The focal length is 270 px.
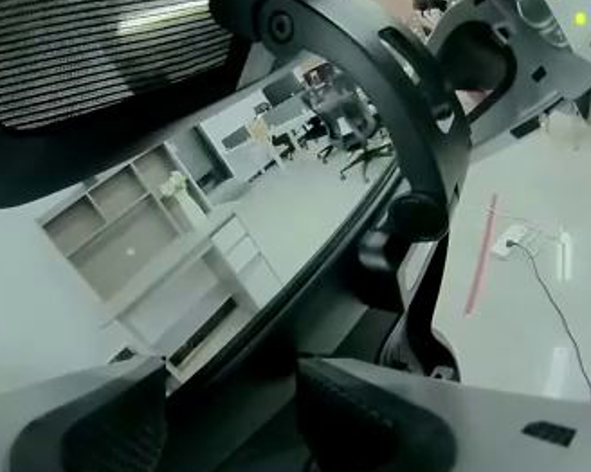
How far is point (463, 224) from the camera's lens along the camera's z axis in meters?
1.556

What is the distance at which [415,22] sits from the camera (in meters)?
2.223

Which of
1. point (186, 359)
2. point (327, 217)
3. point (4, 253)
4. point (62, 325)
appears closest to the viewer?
point (4, 253)

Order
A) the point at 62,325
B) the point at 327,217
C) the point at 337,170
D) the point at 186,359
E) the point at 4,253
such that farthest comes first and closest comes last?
the point at 337,170 > the point at 327,217 > the point at 186,359 > the point at 62,325 > the point at 4,253

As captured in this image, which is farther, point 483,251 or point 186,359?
point 186,359

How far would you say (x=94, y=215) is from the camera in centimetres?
124.9

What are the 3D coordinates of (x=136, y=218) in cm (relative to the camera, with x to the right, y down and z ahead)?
(-95.4, -10.3, 144.9)

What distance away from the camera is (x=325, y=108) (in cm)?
244.7

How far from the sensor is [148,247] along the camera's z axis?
1.512 m

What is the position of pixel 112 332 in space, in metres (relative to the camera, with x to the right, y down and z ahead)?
(-1.085, 0.607, 1.360)

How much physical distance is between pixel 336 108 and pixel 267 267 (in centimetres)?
165.3

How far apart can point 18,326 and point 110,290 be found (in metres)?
0.590

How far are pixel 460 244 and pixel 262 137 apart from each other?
324.1 cm

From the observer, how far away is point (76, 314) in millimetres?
1217

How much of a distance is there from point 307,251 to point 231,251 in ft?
2.744

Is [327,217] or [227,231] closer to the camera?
[227,231]

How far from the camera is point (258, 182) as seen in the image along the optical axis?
15.664 feet

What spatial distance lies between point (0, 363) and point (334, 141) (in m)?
3.142

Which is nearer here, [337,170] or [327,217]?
[327,217]

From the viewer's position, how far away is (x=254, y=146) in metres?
5.017

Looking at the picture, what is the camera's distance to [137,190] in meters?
1.411

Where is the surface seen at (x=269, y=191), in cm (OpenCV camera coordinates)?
(-38.2, -66.7, 405.0)

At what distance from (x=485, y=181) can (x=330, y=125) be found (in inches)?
56.37
